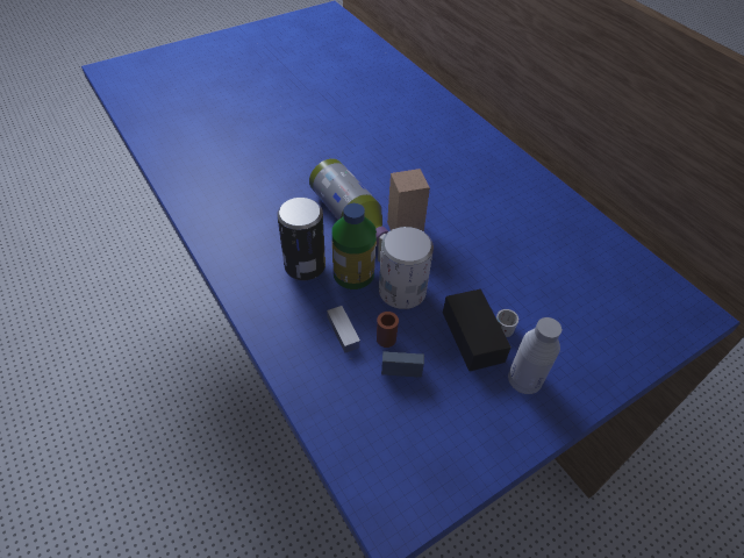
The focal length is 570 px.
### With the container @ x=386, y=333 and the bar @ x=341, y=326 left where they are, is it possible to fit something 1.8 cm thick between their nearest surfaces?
Yes.

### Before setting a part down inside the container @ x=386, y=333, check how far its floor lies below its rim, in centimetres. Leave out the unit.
4.2

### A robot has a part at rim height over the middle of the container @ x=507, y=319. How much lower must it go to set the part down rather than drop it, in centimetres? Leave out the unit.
2.6

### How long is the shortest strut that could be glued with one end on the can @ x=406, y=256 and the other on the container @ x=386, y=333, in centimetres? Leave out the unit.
4.1

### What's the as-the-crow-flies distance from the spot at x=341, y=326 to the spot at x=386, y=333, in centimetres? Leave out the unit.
7.1

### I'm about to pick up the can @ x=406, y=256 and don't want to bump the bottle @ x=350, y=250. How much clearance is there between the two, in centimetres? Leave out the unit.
1.5

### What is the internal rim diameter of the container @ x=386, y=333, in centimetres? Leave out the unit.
2.0

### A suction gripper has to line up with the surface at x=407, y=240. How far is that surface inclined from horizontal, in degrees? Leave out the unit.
0

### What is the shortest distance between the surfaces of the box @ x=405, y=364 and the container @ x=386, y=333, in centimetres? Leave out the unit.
2.9

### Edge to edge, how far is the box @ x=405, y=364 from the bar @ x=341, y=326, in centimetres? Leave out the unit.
4.2

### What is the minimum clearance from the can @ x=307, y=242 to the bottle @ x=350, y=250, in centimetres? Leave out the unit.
1.4

